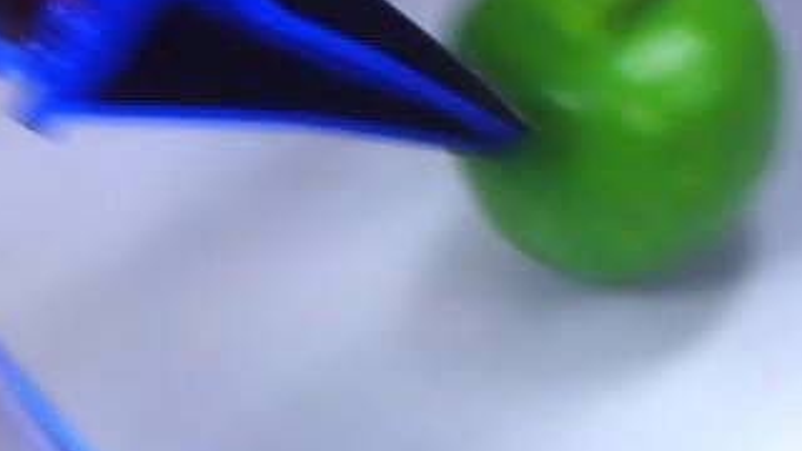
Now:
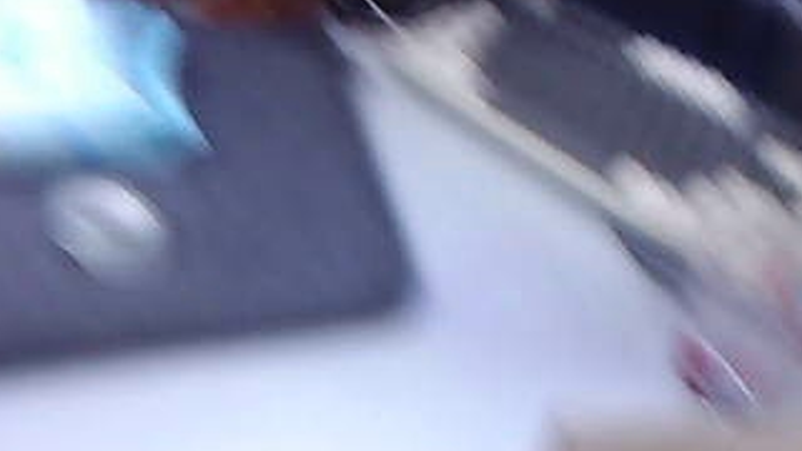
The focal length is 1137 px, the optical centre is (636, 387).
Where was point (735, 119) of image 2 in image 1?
out of view
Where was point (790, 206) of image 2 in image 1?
out of view
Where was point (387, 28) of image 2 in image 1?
out of view
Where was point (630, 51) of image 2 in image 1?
out of view
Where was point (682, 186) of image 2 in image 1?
out of view
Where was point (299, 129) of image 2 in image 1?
out of view
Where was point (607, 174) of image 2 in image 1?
out of view
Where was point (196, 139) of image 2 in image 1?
out of view
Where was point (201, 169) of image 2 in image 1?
out of view
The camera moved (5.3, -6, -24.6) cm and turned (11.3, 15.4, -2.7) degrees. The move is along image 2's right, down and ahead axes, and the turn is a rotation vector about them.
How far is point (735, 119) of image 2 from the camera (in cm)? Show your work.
Same point in image 1: out of view, so can't triangulate
Depth ≈ 76.1 cm
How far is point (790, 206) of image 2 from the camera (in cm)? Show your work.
Same point in image 1: out of view, so can't triangulate
Depth ≈ 71.8 cm
